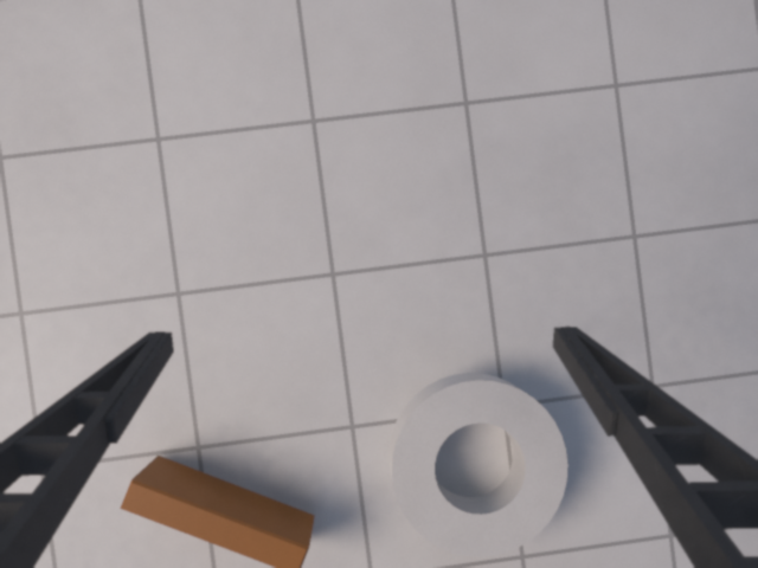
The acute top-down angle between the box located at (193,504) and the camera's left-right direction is 22°.
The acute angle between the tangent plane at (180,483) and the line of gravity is 0°.
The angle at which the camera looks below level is 88°.
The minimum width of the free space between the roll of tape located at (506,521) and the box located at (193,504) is 32 millimetres.
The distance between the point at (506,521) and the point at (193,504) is 107 millimetres.
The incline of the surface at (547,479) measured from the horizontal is 0°.
